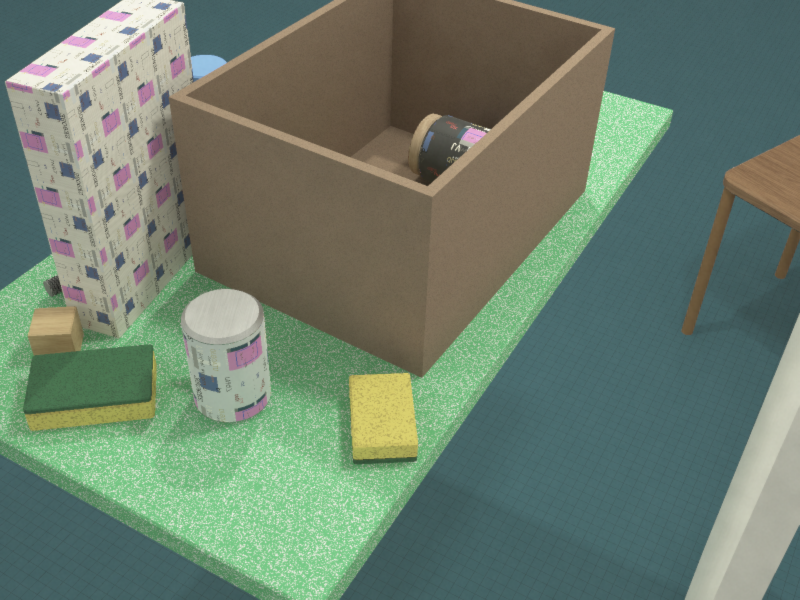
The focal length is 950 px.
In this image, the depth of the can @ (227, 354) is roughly 83.5 cm.
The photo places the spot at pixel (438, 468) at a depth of 201.7 cm.
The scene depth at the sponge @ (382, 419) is 87.0 cm.
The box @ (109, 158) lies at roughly 88.2 cm from the camera.
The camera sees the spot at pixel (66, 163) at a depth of 84.5 cm.
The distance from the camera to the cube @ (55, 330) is 92.8 cm.
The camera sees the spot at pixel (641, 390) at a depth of 220.6 cm.
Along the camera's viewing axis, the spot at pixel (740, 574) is 46.4 cm out.
